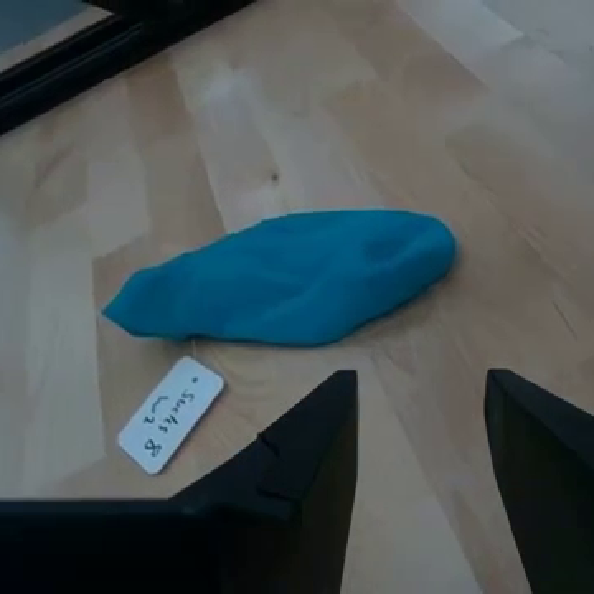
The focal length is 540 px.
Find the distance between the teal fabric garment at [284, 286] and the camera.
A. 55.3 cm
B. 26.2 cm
B. 26.2 cm
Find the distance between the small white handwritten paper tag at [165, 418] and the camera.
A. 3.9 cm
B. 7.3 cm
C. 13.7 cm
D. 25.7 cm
D. 25.7 cm
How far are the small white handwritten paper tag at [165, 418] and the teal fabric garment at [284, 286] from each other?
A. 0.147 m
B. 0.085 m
B. 0.085 m
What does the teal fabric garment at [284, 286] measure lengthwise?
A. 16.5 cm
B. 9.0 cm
A. 16.5 cm
